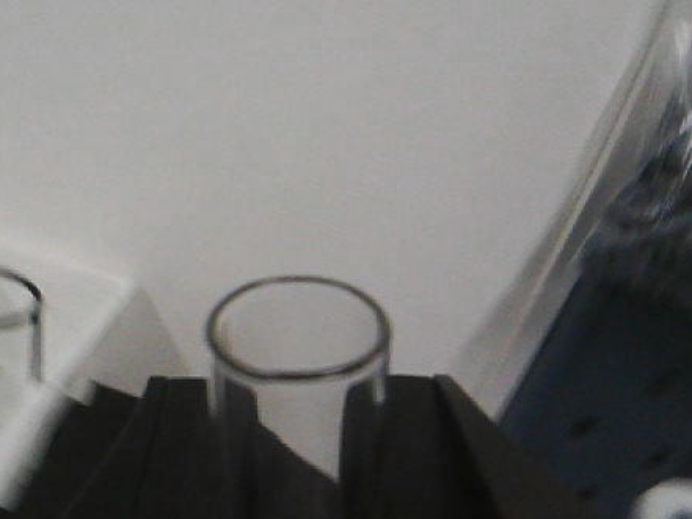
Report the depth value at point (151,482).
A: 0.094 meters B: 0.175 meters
A
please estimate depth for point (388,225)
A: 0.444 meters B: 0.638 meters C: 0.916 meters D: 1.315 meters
B
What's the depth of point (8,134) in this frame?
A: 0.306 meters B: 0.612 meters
B
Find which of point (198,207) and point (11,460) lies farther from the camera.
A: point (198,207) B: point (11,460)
A
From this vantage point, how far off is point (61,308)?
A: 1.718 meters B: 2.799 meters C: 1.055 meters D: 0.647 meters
D
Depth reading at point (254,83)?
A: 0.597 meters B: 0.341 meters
A
